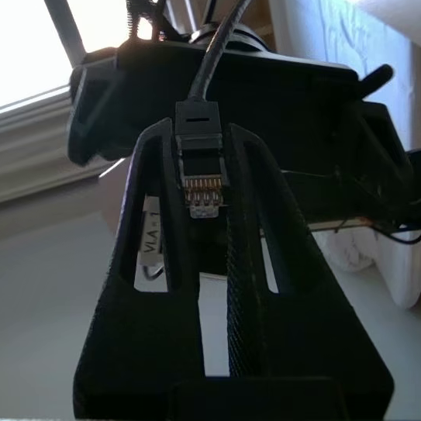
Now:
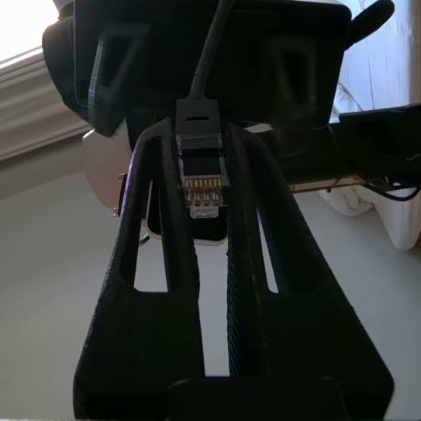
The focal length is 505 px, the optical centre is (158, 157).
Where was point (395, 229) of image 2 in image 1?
[396, 287]
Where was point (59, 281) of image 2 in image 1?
[53, 327]
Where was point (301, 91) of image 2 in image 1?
moved
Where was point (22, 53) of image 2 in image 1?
[31, 96]
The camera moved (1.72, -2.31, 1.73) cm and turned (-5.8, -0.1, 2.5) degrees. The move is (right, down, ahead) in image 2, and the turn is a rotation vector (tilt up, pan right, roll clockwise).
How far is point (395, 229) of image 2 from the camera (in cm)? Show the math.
Same point in image 1: (396, 287)
Lens distortion: small
Corrected for the turn = (396, 287) rotated by (5.8, 0.1, -2.5) degrees = (397, 224)
Shift in y = 224 - 229 = -5 px, too small to triangulate
Depth by eye: about 231.4 cm
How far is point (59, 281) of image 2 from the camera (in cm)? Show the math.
Same point in image 1: (53, 327)
Lens distortion: small
Corrected for the turn = (53, 327) rotated by (5.8, 0.1, -2.5) degrees = (63, 276)
Shift in y = 276 - 281 = -5 px, too small to triangulate
Depth by eye: about 279.1 cm
